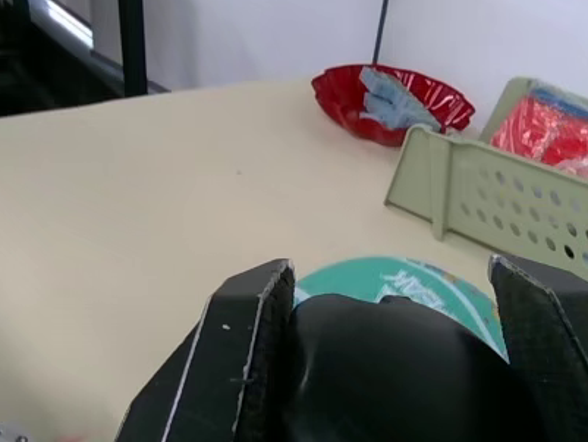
Q: checking depth order, the point at (552, 107) or the point at (424, 144) nearer the camera? Reply in plain English.
A: In the depth comparison of the point at (552, 107) and the point at (424, 144), the closer one is the point at (424, 144).
Q: Depth estimate for the point at (442, 104), please. Reply in plain English.
A: The point at (442, 104) has a depth from the camera of 817 millimetres.
Q: I want to know how far the point at (428, 408) is from the camera. Reply in plain English.
A: The z-distance from the camera to the point at (428, 408) is 69 millimetres.
